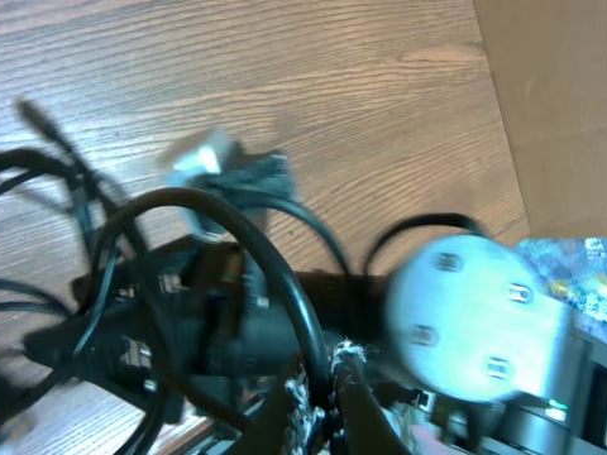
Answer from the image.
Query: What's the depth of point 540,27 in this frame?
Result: 726 mm.
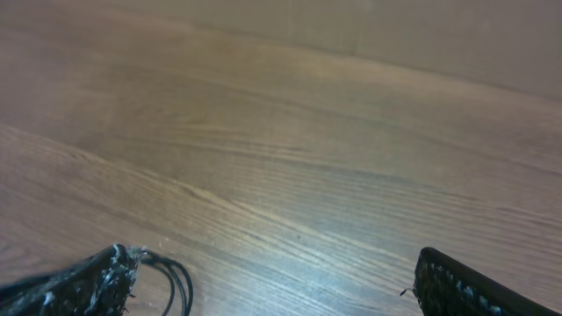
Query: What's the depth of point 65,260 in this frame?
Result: 383 mm.
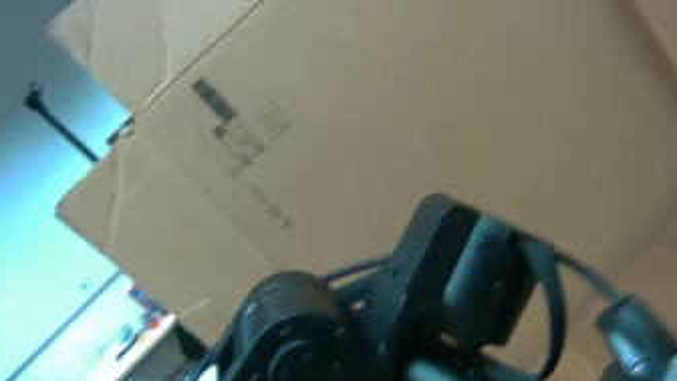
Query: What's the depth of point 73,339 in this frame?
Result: 3467 mm.
